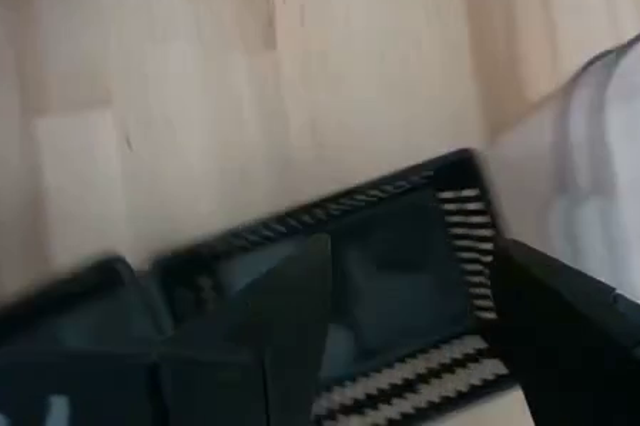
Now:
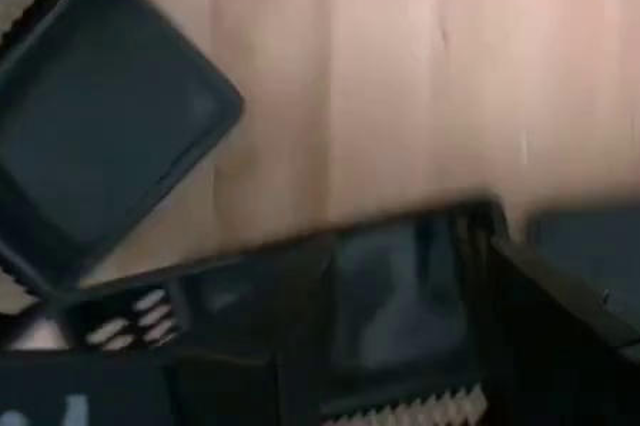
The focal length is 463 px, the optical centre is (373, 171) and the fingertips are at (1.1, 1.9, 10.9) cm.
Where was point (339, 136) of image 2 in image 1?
[58, 232]
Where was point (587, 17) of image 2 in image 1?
[232, 112]
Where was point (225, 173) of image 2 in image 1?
out of view
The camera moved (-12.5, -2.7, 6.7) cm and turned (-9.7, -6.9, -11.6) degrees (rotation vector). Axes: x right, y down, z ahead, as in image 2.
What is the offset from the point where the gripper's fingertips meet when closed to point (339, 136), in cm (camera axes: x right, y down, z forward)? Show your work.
Same point in image 1: (58, 232)
Lens distortion: small
With the camera's turn undone = (58, 232) rotated by (9.7, 6.9, 11.6) degrees = (135, 97)
Parallax in x = 135 - 339 = -204 px
Pixels from centre = 135 - 373 = -238 px
Depth = (focal length · move right - pixels from centre · move ahead) / parallax = (463 · (-12.5) - (-238) · 6.7) / (-204) = (-5787.5 - (-1594.6)) / (-204) = -4192.9 / (-204) = 20.6 cm
Right of the camera = (x - centre x) · depth / focal length = (339 - 373) · 20.6 / 463 = -1.5 cm
Down from the camera = (y - centre y) · depth / focal length = (136 - 171) · 20.6 / 463 = -1.6 cm
Offset = (right, down, depth) - fingertips = (-1.5, -1.6, 20.6) - (1.1, 1.9, 10.9) = (-2.6, -3.5, 9.7) cm
If I closed now, would that point be between the fingertips? no
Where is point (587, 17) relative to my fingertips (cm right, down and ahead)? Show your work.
Same point in image 1: (232, 112)
Lens distortion: small
With the camera's turn undone = (232, 112) rotated by (9.7, 6.9, 11.6) degrees = (309, 11)
Parallax in x = 309 - 587 = -278 px
Pixels from centre = 309 - 373 = -64 px
Depth = (focal length · move right - pixels from centre · move ahead) / parallax = (463 · (-12.5) - (-64) · 6.7) / (-278) = (-5787.5 - (-428.8)) / (-278) = -5358.7 / (-278) = 19.3 cm
Right of the camera = (x - centre x) · depth / focal length = (587 - 373) · 19.3 / 463 = 8.9 cm
Down from the camera = (y - centre y) · depth / focal length = (17 - 171) · 19.3 / 463 = -6.4 cm
Offset = (right, down, depth) - fingertips = (8.9, -6.4, 19.3) - (1.1, 1.9, 10.9) = (7.8, -8.3, 8.4) cm
If I closed now, would that point be between the fingertips? no
